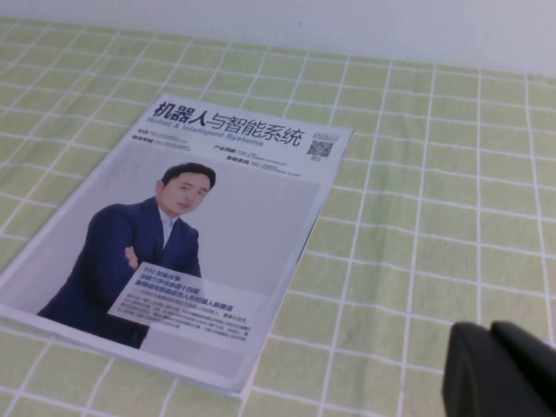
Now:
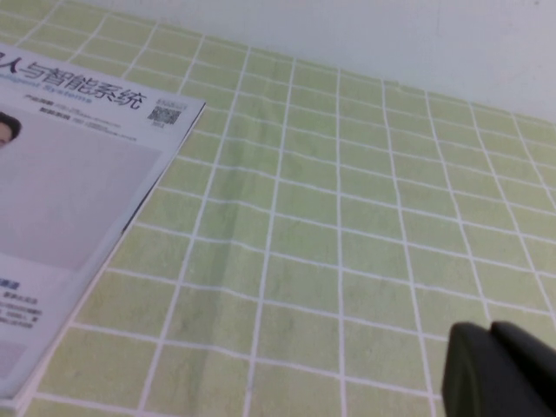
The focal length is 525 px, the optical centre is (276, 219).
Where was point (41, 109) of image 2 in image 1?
[227, 158]
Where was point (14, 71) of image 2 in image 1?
[203, 124]
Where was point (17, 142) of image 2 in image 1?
[215, 189]
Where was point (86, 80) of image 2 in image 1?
[257, 124]
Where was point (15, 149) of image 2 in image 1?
[214, 196]
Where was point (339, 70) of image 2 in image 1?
[480, 71]
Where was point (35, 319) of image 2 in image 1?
[246, 333]
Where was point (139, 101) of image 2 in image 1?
[299, 137]
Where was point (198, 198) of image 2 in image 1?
[352, 224]
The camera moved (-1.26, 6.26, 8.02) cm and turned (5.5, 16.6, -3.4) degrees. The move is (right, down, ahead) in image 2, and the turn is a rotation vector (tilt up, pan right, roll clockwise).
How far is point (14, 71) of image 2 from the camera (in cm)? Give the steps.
Same point in image 1: (203, 124)
Lens distortion: small
Without the rotation = (203, 124) rotated by (-5.5, -16.6, 3.4) degrees = (44, 161)
Parallax in y = 161 − 71 = 90 px
Pixels from centre = 161 − 219 = -58 px
Depth = (focal length × move down − pixels from centre × move ahead) ÷ parallax = (525 × 6.26 − (-58) × 8.02) ÷ 90 = (3286.5 − (-465.16)) ÷ 90 = 3751.66 ÷ 90 = 41.7 cm
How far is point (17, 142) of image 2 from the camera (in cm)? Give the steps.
Same point in image 1: (215, 189)
Lens distortion: small
Without the rotation = (215, 189) rotated by (-5.5, -16.6, 3.4) degrees = (51, 231)
Parallax in y = 231 − 142 = 89 px
Pixels from centre = 231 − 219 = 12 px
Depth = (focal length × move down − pixels from centre × move ahead) ÷ parallax = (525 × 6.26 − 12 × 8.02) ÷ 89 = (3286.5 − 96.24) ÷ 89 = 3190.26 ÷ 89 = 35.8 cm
